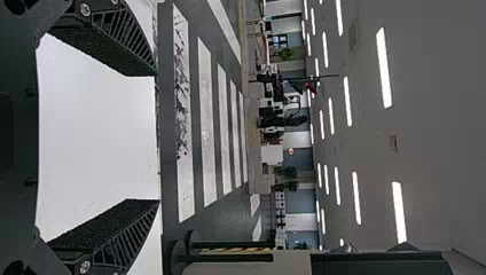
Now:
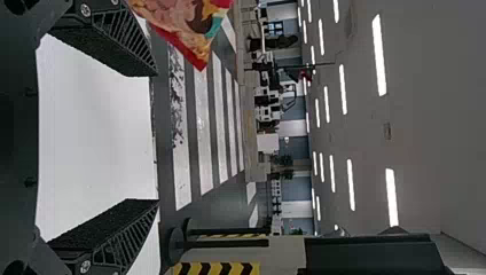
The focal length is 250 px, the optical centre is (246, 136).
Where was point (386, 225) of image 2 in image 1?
[394, 239]
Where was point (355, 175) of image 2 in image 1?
[361, 188]
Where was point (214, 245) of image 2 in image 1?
[217, 259]
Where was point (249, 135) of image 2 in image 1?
[253, 146]
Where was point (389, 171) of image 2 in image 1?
[396, 184]
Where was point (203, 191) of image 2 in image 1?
[206, 203]
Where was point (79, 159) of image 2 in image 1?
[83, 173]
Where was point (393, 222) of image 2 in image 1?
[401, 237]
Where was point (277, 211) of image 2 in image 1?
[281, 224]
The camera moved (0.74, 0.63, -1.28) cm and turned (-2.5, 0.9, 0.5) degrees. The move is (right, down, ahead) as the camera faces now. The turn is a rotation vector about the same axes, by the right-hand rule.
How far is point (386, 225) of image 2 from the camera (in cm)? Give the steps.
Same point in image 1: (394, 239)
Lens distortion: small
Without the rotation = (394, 239) rotated by (2.5, -0.9, -0.5) degrees = (387, 224)
Shift in x = 387 − 386 = 1 px, too small to triangulate
Estimated depth ≈ 405.8 cm
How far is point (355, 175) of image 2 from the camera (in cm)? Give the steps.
Same point in image 1: (361, 188)
Lens distortion: small
Without the rotation = (361, 188) rotated by (2.5, -0.9, -0.5) degrees = (356, 175)
Shift in x = 356 − 355 = 1 px, too small to triangulate
Estimated depth ≈ 570.0 cm
